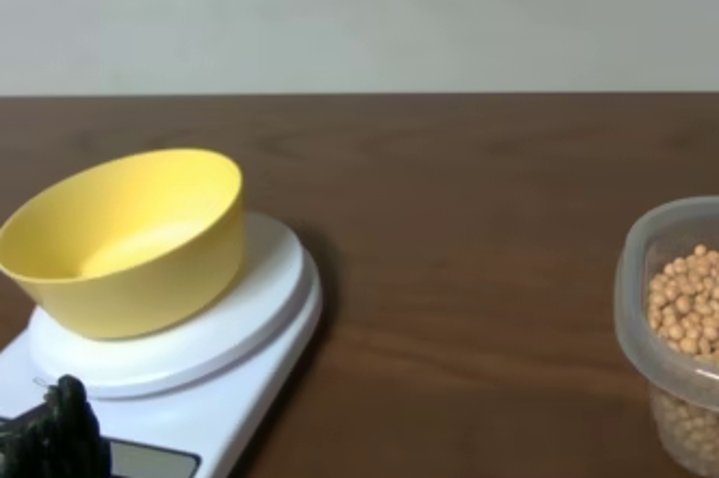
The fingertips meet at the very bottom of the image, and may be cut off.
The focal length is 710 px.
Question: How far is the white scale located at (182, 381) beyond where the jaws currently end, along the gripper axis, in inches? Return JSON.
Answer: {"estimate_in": 6.8}

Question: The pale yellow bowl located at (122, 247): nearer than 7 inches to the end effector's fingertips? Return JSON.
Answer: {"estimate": false}

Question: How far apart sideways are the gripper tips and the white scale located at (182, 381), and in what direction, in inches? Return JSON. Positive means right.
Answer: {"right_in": -4.5}

